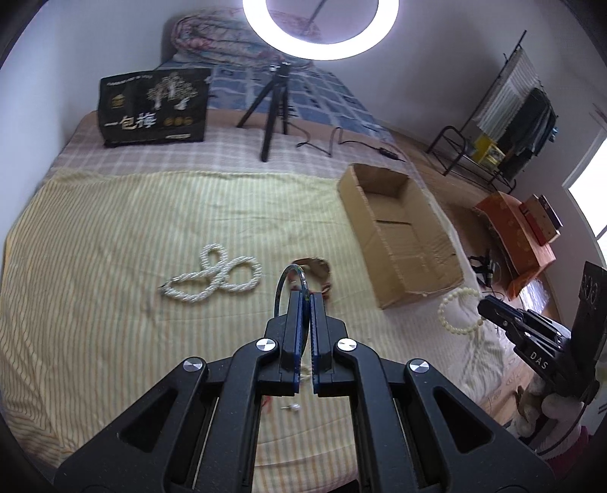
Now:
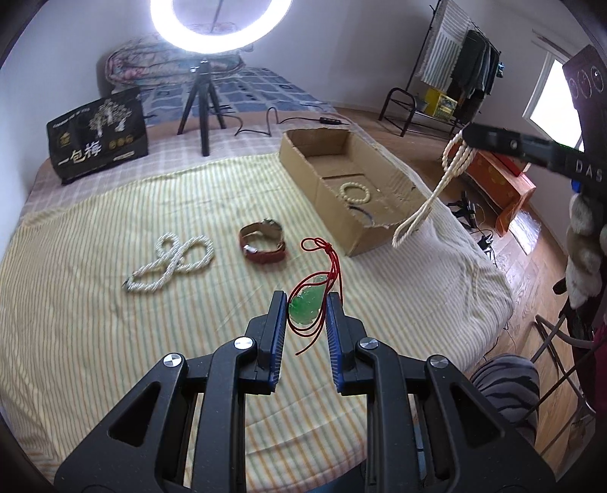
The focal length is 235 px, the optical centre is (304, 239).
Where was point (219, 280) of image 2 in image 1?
[261, 308]
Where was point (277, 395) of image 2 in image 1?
[290, 423]
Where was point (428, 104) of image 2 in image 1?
[476, 151]
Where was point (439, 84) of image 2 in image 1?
[492, 133]
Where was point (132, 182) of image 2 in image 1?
[183, 171]
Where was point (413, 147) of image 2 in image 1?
[452, 189]
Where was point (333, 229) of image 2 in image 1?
[374, 279]
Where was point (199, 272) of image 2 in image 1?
[242, 294]
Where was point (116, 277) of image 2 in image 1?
[153, 275]
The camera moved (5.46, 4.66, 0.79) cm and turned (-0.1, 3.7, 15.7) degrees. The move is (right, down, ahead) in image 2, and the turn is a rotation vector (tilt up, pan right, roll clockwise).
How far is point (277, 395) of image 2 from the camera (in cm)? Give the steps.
Same point in image 1: (290, 423)
Lens distortion: too large to triangulate
Depth by eye ~ 19.0 cm
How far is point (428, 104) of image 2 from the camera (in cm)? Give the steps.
Same point in image 1: (476, 151)
Lens distortion: too large to triangulate
Depth by eye ~ 173.9 cm
